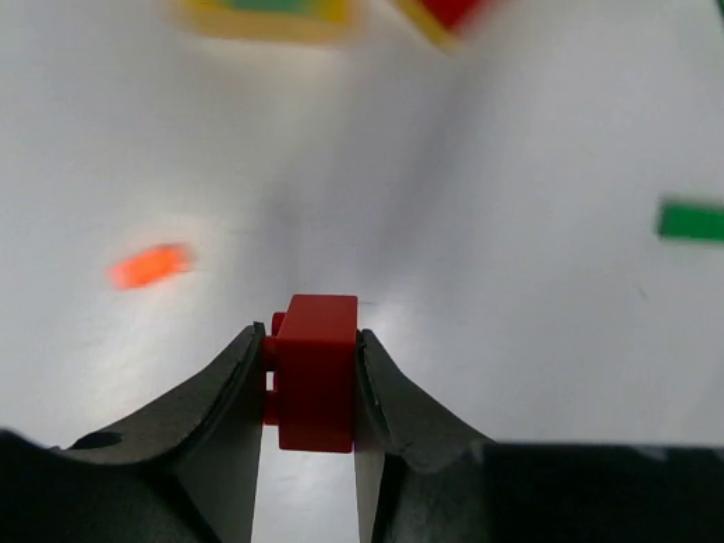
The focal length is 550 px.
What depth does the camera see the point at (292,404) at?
5.2 inches
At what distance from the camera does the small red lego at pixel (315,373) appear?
5.1 inches
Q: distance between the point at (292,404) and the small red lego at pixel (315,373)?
0.4 inches
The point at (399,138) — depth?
8.7 inches
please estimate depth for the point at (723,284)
9.9 inches
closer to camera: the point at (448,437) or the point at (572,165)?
the point at (448,437)
